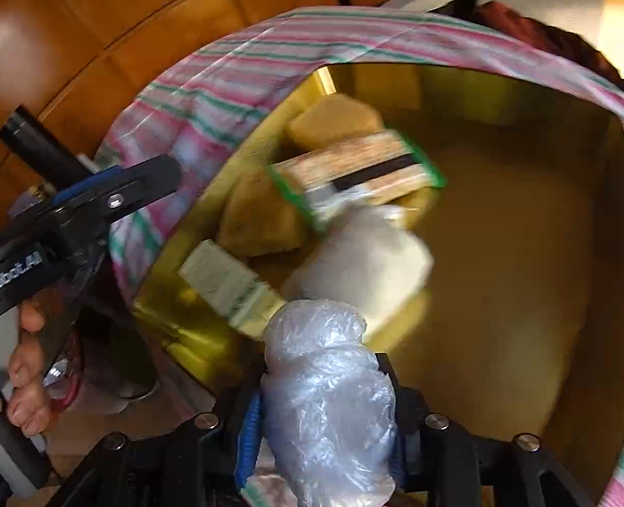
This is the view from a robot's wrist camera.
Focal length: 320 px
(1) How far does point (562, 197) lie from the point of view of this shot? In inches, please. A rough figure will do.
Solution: 7 inches
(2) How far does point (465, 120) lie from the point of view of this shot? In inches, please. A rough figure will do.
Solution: 9 inches
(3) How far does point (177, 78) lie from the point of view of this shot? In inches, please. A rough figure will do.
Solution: 22 inches
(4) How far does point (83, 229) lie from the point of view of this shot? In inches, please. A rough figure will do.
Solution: 3 inches
